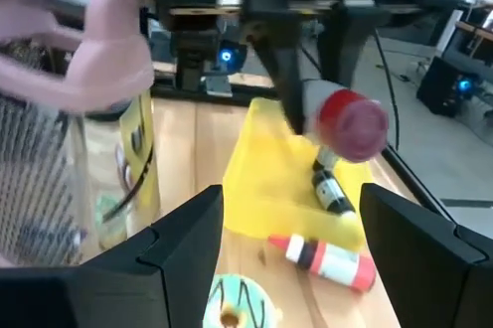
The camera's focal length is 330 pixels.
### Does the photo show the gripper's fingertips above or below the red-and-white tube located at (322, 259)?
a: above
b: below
a: above

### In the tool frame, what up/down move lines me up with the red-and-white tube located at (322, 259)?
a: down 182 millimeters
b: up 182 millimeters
a: down 182 millimeters

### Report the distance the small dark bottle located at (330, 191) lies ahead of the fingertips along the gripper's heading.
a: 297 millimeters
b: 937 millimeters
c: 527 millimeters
a: 297 millimeters

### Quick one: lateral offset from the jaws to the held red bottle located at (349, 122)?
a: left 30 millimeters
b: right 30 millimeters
b: right 30 millimeters

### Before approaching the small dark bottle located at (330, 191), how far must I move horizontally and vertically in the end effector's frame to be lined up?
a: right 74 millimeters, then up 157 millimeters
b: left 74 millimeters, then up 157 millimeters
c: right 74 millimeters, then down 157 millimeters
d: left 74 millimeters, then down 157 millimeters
c: right 74 millimeters, then down 157 millimeters

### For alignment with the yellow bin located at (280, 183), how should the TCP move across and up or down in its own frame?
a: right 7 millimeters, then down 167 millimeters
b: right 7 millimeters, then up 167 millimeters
a: right 7 millimeters, then down 167 millimeters

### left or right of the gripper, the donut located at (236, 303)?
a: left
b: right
a: left

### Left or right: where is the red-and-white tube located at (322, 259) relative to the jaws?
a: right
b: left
a: right

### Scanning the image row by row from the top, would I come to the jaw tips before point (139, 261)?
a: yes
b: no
a: yes

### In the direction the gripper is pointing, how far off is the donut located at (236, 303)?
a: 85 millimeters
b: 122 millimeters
b: 122 millimeters

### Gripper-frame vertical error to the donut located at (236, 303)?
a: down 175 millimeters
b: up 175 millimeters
a: down 175 millimeters

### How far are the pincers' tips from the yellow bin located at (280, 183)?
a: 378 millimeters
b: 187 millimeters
a: 378 millimeters

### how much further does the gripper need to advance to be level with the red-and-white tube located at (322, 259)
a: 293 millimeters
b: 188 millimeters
b: 188 millimeters

